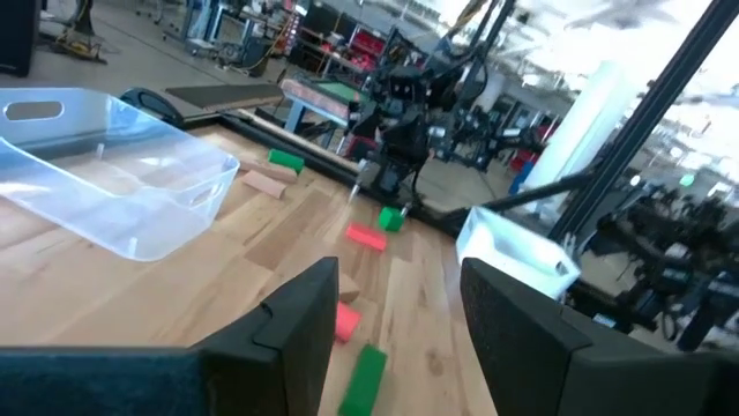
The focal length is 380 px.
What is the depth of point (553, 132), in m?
4.135
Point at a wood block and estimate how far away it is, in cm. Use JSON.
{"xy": [255, 179], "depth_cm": 58.8}
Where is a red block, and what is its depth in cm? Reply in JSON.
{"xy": [360, 232], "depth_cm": 57.9}
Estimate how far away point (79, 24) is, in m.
3.578
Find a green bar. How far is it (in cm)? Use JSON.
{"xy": [371, 357], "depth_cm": 33.3}
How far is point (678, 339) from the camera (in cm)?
75.7
